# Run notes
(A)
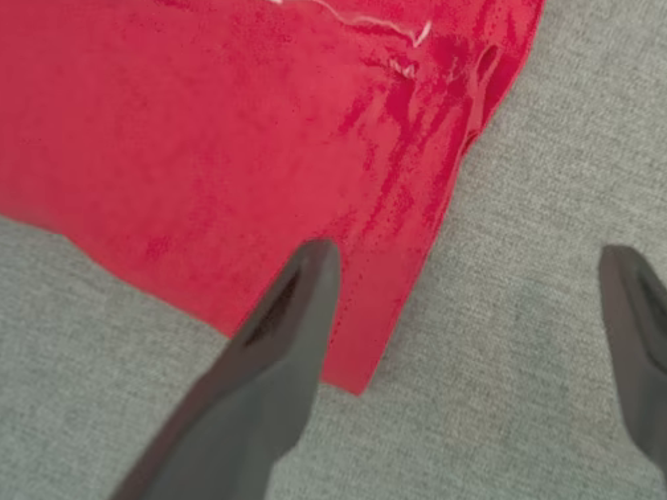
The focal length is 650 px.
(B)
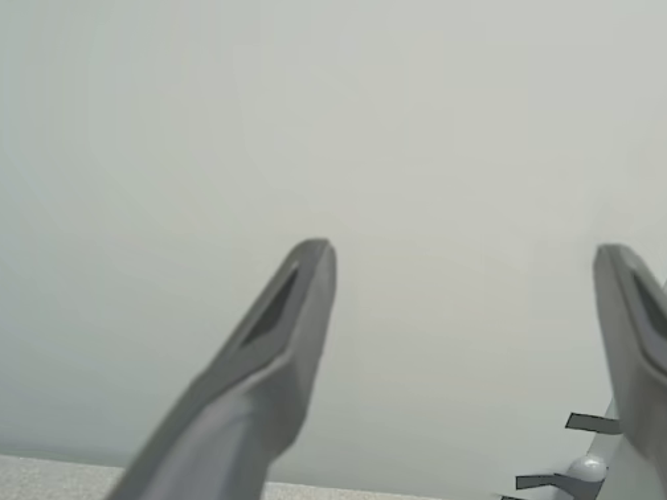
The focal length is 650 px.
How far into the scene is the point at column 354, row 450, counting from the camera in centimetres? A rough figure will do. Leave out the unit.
65
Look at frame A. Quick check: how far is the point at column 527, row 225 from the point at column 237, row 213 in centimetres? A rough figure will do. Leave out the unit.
8
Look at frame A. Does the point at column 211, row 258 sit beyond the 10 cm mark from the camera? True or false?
True
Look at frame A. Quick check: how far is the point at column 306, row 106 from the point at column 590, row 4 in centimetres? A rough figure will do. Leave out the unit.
8
